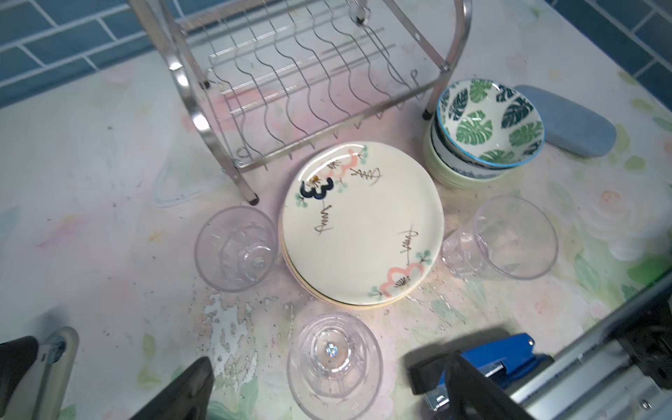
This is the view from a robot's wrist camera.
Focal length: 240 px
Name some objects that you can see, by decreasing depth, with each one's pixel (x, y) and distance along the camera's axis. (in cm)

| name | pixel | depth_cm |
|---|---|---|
| metal dish rack | [260, 82] | 41.2 |
| leaf pattern bowl | [485, 123] | 31.9 |
| white floral plate | [362, 223] | 30.9 |
| leaf pattern bowl | [442, 173] | 30.5 |
| clear drinking glass | [335, 366] | 28.6 |
| leaf pattern bowl | [439, 143] | 28.5 |
| blue stapler | [506, 361] | 26.4 |

